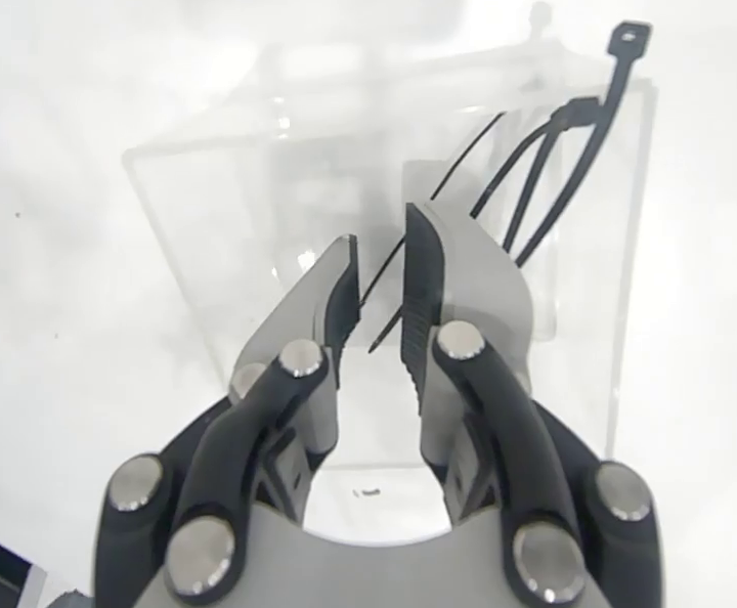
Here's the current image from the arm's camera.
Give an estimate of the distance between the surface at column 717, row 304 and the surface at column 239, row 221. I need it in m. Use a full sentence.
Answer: In the real scene, the surface at column 717, row 304 and the surface at column 239, row 221 are separated by 0.146 m, point to point.
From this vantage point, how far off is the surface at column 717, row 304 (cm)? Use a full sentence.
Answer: The surface at column 717, row 304 lies at roughly 13.6 cm from the camera.
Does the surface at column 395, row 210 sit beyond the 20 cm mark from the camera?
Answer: no
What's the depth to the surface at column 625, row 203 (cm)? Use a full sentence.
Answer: Looking through the camera, the surface at column 625, row 203 is about 11.9 cm away.
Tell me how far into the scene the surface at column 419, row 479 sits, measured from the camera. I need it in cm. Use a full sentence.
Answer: The surface at column 419, row 479 appears at a camera distance of 20.3 cm.
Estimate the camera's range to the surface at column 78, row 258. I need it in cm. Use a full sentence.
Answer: The surface at column 78, row 258 lies at roughly 15.2 cm from the camera.
